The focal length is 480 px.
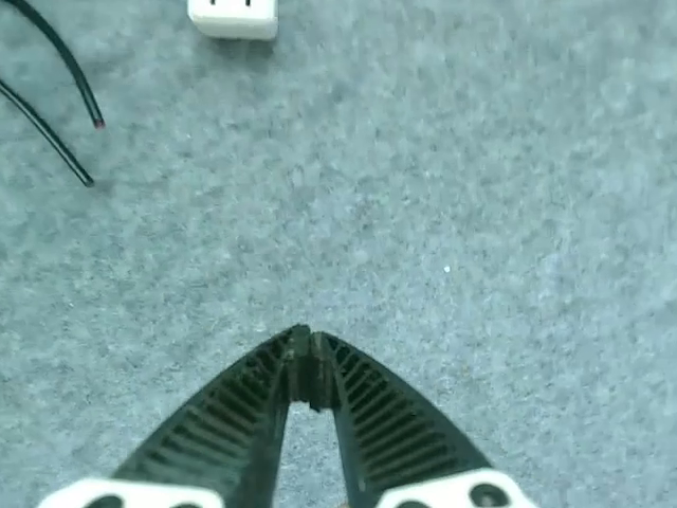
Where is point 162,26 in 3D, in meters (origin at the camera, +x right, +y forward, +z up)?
(-0.072, 0.184, 0.088)

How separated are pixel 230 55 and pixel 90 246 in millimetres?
97

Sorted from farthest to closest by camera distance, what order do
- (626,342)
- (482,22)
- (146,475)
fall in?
(626,342)
(482,22)
(146,475)

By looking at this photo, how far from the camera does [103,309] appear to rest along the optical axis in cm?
20.3

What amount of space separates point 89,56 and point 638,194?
22.4cm

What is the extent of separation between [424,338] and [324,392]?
0.10 m

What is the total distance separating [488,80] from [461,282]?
0.264ft

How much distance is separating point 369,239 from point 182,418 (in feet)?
0.39

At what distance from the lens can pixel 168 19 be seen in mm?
184

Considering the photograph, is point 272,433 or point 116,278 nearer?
point 272,433

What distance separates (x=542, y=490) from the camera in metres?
0.21

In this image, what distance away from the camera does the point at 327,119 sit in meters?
0.19

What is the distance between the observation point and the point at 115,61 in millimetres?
187

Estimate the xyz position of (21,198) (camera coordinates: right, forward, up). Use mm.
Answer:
(-135, 196, 23)

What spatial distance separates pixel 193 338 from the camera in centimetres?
20.5

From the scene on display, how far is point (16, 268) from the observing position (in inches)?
7.90

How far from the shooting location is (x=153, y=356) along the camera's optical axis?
20.7 cm

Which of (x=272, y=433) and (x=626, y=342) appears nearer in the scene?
(x=272, y=433)

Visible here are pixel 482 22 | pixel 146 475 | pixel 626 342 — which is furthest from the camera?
pixel 626 342

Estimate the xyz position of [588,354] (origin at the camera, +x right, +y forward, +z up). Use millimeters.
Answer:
(102, 204, -42)

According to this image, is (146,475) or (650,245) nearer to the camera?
(146,475)

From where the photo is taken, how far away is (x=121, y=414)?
0.21 meters

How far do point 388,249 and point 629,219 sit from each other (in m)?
0.10
